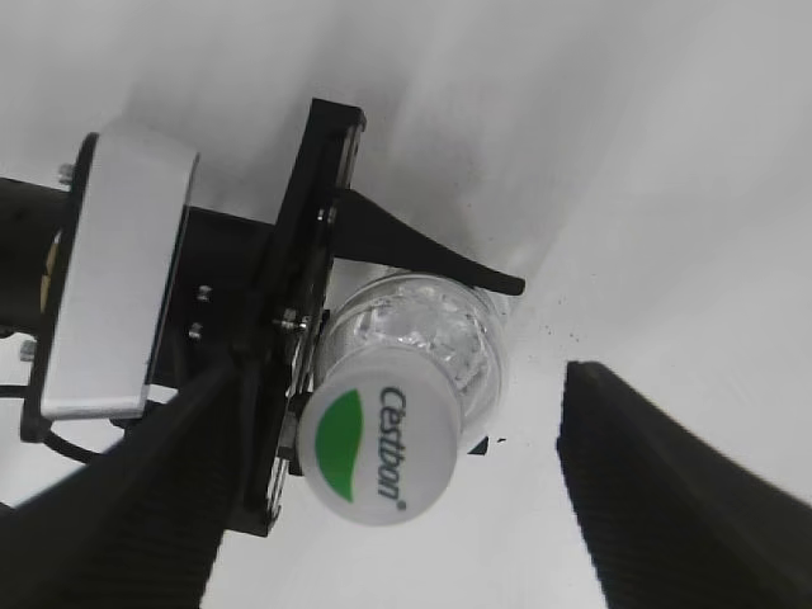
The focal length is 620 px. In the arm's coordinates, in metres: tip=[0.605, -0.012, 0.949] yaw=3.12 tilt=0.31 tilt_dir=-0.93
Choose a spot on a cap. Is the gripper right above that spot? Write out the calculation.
Cap: at (378, 445)
Where the gripper would land: (402, 412)
Gap right in the picture: about -0.003 m
Gap up in the picture: about -0.003 m
Picture right, in the arm's axes = (cos(yaw), sin(yaw)) = (cos(3.12), sin(3.12)) = (-1.000, 0.022)
Picture up, in the arm's axes = (-sin(yaw), cos(yaw)) = (-0.022, -1.000)
Move = gap right * picture right + gap up * picture up = -0.003 * (-1.000, 0.022) + (-0.003) * (-0.022, -1.000) = (0.003, 0.003) m
New position = tip + move = (0.605, -0.012) + (0.003, 0.003) = (0.608, -0.009) m
Length of the move = sqrt(0.003^2 + 0.003^2) = 0.004 m
Lined up (within 0.02 m)? 0.004 < 0.02, so yes
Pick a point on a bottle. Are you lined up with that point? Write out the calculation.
Bottle: at (425, 336)
Where the gripper would land: (402, 412)
Gap right in the picture: about -0.005 m, ignoring height (the point only appears right of the landing spot because of the viewpoint)
Gap up in the picture: about -0.004 m
Picture right, in the arm's axes = (cos(yaw), sin(yaw)) = (cos(3.12), sin(3.12)) = (-1.000, 0.022)
Picture up, in the arm's axes = (-sin(yaw), cos(yaw)) = (-0.022, -1.000)
Move = gap right * picture right + gap up * picture up = -0.005 * (-1.000, 0.022) + (-0.004) * (-0.022, -1.000) = (0.005, 0.004) m
New position = tip + move = (0.605, -0.012) + (0.005, 0.004) = (0.610, -0.008) m
Length of the move = sqrt(0.005^2 + 0.004^2) = 0.006 m
Lined up (within 0.02 m)? 0.006 < 0.02, so yes
